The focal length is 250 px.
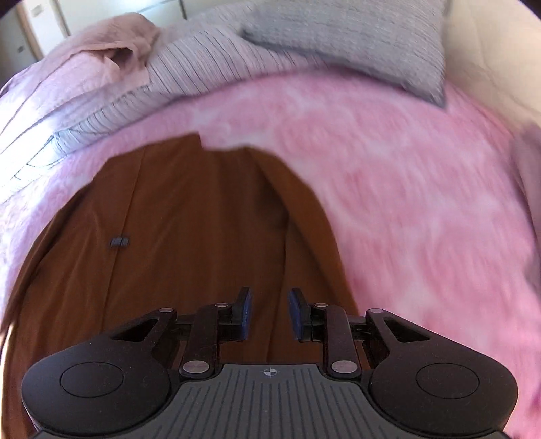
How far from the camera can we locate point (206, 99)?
44.0cm

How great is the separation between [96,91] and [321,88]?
438 mm

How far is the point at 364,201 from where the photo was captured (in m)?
0.272

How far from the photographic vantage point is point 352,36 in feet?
1.102

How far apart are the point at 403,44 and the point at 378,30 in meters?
0.052

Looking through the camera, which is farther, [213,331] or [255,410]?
[213,331]

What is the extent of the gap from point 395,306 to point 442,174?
203 millimetres

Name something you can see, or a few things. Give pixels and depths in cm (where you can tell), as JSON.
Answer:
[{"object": "brown garment", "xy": [189, 236]}, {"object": "striped grey-lilac quilt", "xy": [189, 78], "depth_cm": 38.8}]

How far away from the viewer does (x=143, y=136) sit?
1.343 ft

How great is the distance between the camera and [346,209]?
269 mm

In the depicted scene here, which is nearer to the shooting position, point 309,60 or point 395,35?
point 395,35

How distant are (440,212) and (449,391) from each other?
27.0cm

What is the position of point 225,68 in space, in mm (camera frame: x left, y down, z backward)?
(90, -311, -395)

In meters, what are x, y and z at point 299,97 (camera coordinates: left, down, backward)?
(-0.048, -0.244, -0.404)

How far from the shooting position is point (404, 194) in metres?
0.270

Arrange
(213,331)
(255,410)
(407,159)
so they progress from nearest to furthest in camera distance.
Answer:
1. (255,410)
2. (213,331)
3. (407,159)

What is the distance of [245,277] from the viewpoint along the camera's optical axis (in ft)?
0.647

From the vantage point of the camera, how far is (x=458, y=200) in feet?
0.834
